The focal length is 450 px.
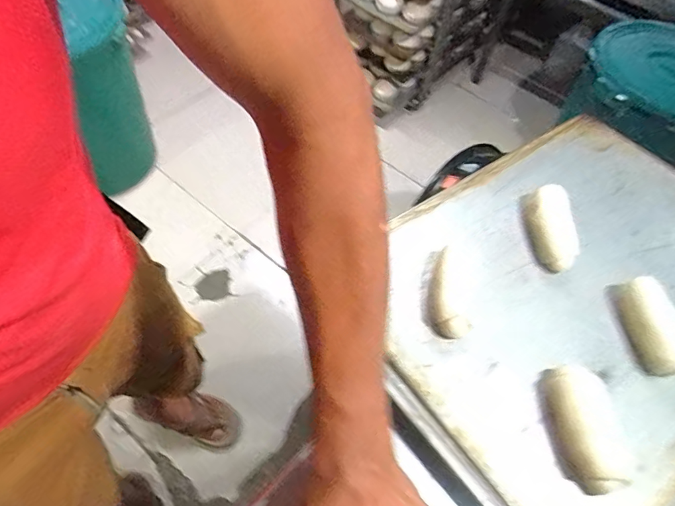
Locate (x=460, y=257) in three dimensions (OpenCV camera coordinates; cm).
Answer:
(12.8, 0.5, 46.7)

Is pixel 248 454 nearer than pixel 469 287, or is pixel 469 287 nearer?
pixel 469 287

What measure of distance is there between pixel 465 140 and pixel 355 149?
1.836m

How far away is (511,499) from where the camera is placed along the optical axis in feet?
1.097

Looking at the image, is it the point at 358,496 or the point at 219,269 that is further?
the point at 219,269

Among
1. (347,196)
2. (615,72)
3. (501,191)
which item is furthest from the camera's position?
(615,72)

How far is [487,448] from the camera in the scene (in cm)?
35.2

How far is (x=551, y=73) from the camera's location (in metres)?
1.789

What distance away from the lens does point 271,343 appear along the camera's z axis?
1253 millimetres

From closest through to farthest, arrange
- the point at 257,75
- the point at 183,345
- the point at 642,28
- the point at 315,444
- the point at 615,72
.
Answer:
the point at 257,75 < the point at 315,444 < the point at 183,345 < the point at 642,28 < the point at 615,72

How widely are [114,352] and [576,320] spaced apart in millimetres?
481

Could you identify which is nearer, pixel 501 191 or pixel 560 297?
pixel 560 297

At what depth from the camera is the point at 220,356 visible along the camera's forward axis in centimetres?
120.2

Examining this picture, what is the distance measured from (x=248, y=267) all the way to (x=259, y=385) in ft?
1.202

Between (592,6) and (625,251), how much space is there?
1417 mm

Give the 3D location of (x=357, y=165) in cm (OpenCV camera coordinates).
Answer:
(1.2, -5.2, 26.8)

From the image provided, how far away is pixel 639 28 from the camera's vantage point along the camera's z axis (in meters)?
1.271

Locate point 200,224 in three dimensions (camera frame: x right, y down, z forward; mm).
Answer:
(-433, -91, 1419)

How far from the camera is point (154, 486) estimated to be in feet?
3.369

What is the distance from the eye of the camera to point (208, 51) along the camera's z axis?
8.35 inches

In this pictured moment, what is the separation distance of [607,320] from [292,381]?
89.9 cm

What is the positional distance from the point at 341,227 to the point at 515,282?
0.255m

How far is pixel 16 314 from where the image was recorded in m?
0.278
